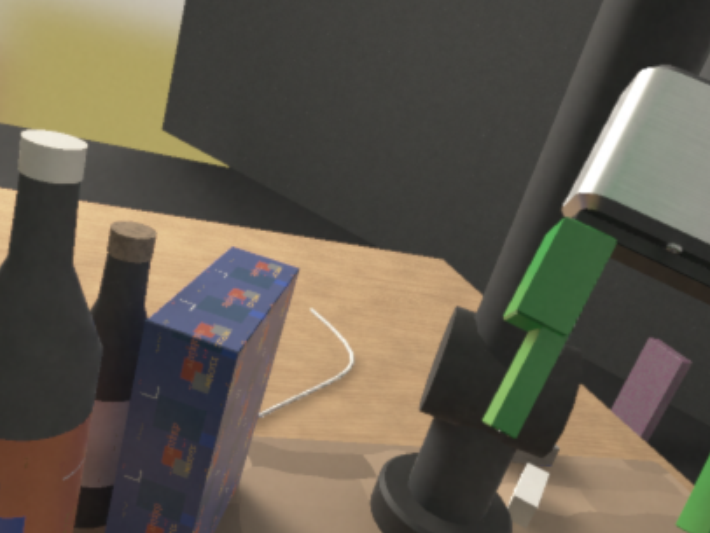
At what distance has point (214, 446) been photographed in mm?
376

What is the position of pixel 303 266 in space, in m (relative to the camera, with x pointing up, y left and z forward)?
(0.000, 0.090, 1.120)

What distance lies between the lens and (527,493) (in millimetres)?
642

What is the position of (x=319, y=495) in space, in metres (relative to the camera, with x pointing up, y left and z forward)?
(-0.207, 0.033, 0.587)

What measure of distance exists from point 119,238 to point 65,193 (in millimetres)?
102

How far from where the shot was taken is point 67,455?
35.1 centimetres

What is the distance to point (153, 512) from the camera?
1.305 ft

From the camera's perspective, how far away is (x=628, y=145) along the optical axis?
9.55 inches

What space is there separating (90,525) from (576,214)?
41.4cm

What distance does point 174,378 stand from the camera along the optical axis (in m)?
0.366

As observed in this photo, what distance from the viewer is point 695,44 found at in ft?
1.408

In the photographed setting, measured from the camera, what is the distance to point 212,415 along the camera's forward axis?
1.214ft

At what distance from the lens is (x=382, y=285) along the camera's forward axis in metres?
1.145

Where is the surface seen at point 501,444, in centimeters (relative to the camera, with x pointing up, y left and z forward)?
(-14.2, -11.5, 52.9)
